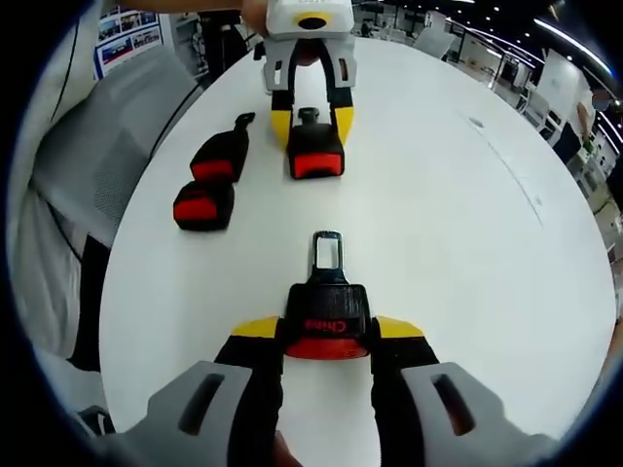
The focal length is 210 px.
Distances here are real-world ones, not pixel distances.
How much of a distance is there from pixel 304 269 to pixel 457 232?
0.496ft

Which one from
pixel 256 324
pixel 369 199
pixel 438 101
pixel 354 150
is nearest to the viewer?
pixel 256 324

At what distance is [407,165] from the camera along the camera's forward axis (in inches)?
8.53

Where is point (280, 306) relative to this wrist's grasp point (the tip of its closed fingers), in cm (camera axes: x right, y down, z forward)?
(-2.9, -1.0, 1.1)

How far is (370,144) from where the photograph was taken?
23.6cm

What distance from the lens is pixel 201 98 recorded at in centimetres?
35.3

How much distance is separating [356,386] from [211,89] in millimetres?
616

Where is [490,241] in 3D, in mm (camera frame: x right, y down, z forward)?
(187, 10, 164)

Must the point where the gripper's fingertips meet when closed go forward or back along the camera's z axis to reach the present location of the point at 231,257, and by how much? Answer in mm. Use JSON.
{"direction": "forward", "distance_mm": 30}

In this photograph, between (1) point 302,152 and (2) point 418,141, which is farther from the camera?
(2) point 418,141

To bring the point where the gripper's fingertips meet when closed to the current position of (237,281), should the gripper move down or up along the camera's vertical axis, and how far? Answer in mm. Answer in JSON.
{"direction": "up", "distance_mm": 24}

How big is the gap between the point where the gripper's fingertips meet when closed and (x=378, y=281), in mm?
53

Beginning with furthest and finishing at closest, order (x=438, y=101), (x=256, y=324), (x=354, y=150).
(x=438, y=101) > (x=354, y=150) > (x=256, y=324)

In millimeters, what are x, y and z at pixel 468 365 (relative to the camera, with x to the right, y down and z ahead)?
(122, 107, 105)

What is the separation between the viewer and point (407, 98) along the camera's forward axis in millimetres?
337

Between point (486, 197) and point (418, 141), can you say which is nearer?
point (486, 197)

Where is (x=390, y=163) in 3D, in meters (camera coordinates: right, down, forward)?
(0.085, -0.079, 0.217)

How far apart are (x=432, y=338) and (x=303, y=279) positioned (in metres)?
0.109

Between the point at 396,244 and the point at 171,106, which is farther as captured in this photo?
the point at 171,106

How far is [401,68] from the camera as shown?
0.497 metres

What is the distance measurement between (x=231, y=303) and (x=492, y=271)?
0.777 feet

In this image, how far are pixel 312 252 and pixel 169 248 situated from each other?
0.442 feet

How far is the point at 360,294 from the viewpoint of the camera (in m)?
0.119

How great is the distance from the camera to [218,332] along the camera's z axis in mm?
124

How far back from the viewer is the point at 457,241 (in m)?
0.164

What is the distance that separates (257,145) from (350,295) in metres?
0.208

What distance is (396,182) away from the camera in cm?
20.1
